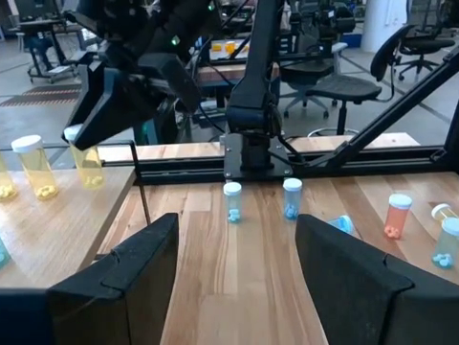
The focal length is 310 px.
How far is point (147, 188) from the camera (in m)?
0.60
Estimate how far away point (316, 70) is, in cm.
189.9
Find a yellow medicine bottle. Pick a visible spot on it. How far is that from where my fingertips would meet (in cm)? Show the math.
Where the fingertips would meet: pixel (244, 229), depth ≈ 11.0 cm
Yellow medicine bottle: pixel (27, 147), depth ≈ 29.1 cm
Forward = object depth - fingertip depth = 29.1 - 11.0 = 18.1 cm
Right of the fingertips ≈ -18.8 cm
Down from the fingertips ≈ -4.5 cm
Straight-line distance = sqrt(forward^2 + right^2 + down^2) = sqrt(18.1^2 + (-18.8)^2 + (-4.5)^2) = 26.5 cm
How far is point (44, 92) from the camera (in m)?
4.39
